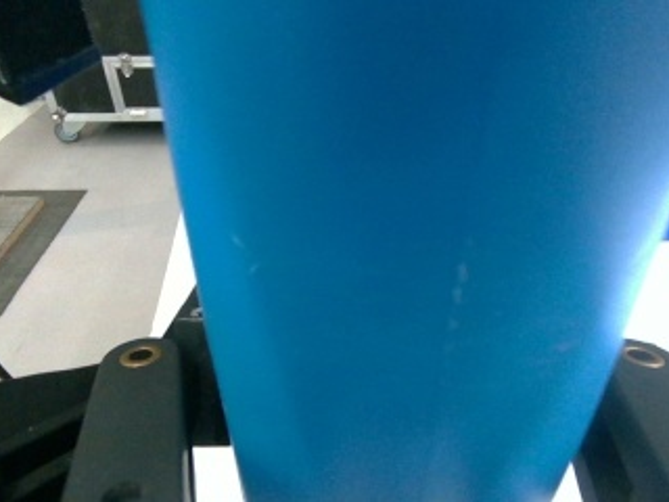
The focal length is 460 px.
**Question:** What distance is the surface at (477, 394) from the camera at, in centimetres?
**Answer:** Close to 5.5 cm.

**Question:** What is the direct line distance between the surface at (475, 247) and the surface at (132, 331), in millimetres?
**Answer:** Straight line: 1156 mm.

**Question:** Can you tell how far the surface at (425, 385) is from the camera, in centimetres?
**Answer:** The camera is 5.4 cm from the surface at (425, 385).

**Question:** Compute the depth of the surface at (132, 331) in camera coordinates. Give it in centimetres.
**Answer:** Estimated at 107.0 cm.

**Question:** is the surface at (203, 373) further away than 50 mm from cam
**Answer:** Yes

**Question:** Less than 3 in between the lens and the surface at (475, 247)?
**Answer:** Yes

